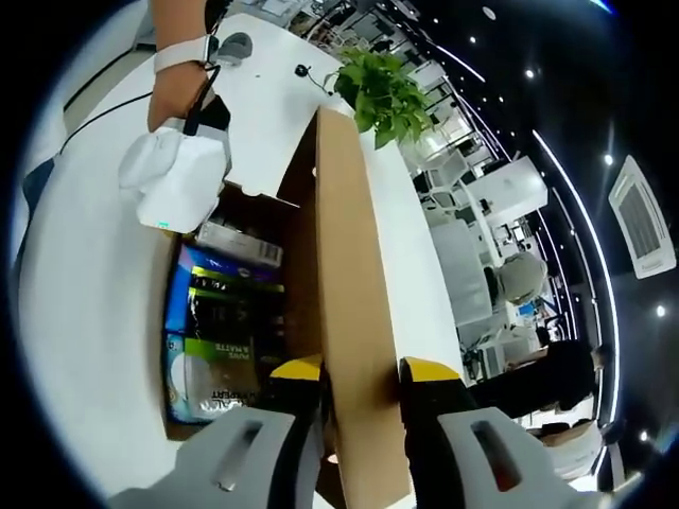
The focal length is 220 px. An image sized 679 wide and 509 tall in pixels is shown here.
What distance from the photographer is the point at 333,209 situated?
0.132 metres

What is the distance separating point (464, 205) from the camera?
2676mm

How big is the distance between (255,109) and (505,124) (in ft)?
18.515

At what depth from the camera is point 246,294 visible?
23.6 centimetres

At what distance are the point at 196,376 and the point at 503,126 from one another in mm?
6041

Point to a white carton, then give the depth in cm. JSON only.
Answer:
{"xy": [242, 244], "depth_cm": 25.2}

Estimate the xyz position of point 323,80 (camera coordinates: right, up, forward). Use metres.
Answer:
(-0.143, 0.843, 0.795)

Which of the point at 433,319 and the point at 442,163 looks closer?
the point at 433,319

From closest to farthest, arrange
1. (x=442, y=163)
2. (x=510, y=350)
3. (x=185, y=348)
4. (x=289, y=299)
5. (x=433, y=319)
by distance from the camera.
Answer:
1. (x=185, y=348)
2. (x=289, y=299)
3. (x=433, y=319)
4. (x=510, y=350)
5. (x=442, y=163)

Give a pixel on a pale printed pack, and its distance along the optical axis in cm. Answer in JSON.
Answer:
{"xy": [207, 387], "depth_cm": 16.0}

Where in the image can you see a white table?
(85, 308)

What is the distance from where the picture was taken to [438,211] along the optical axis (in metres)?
2.209

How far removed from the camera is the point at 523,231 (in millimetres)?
3914

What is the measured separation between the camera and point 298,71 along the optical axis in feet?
2.142

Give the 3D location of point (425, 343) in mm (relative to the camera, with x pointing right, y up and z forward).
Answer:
(210, -243, 592)

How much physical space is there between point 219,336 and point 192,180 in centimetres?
15.7

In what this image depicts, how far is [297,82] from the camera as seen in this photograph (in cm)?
62.7

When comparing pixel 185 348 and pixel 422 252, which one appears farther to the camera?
pixel 422 252

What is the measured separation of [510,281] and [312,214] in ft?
7.267

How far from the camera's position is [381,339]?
0.348 feet
